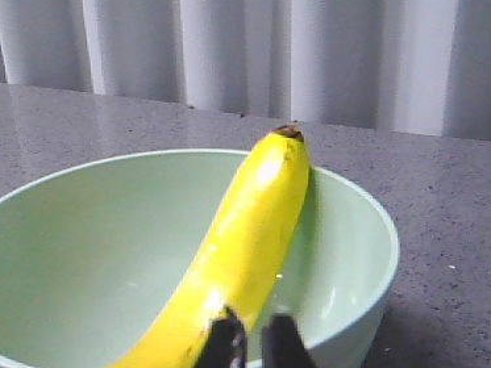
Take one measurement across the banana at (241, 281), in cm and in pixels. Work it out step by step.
True span: about 4.1 cm
Opposite edges: (197, 251), (266, 298)
Span in the image = sqrt((266 - 197)^2 + (298 - 251)^2) = 83 px
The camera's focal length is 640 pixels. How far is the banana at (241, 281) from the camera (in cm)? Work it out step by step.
Distance = focal length * true span / span in the image = 640 * 4.1 / 83 = 31.6 cm
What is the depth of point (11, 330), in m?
0.30
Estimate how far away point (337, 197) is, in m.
0.33
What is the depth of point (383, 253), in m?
0.28
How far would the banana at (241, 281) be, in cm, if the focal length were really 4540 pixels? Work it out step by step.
Distance = focal length * true span / span in the image = 4540 * 4.1 / 83 = 224.3 cm
